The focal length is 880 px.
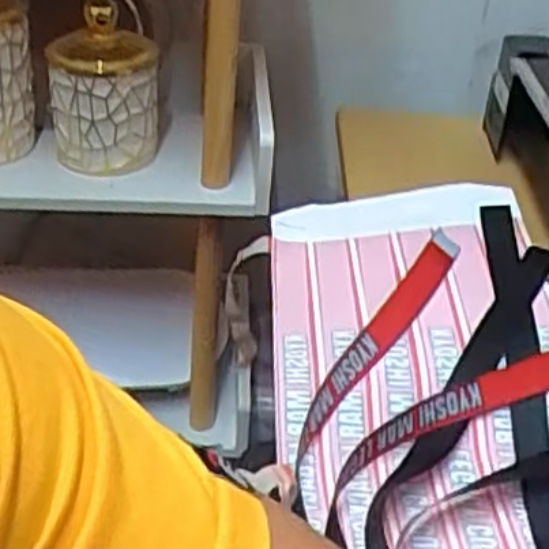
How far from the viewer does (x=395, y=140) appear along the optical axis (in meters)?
1.042

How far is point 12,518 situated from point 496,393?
0.440m

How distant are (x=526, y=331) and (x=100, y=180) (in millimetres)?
437

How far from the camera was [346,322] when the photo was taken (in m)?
0.680

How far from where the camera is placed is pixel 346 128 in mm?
1057

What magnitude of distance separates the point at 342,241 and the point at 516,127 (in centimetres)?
23.9

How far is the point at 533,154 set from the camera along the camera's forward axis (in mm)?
873

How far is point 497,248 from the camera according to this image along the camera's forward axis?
0.726 metres

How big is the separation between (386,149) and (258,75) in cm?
18.9

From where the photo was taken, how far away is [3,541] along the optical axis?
23.8cm

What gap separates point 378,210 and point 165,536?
557mm

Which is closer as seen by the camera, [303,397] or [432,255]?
[303,397]

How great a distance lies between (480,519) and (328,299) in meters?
0.212

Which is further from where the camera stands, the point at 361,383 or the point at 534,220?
the point at 534,220

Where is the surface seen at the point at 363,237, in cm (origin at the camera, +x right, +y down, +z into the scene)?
(7.5, -3.2, 75.8)

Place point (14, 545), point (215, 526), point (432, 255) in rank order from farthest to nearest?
1. point (432, 255)
2. point (215, 526)
3. point (14, 545)

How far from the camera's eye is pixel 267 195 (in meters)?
0.862

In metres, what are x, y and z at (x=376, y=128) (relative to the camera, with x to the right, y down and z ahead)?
(0.120, -0.172, 1.040)

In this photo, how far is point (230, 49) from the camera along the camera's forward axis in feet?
3.053

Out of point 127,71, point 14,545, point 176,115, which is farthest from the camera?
point 176,115

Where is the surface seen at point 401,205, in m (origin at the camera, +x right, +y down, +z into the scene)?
(0.113, -0.063, 0.796)

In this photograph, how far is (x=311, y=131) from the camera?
1.310 metres

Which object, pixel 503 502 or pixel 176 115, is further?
pixel 176 115
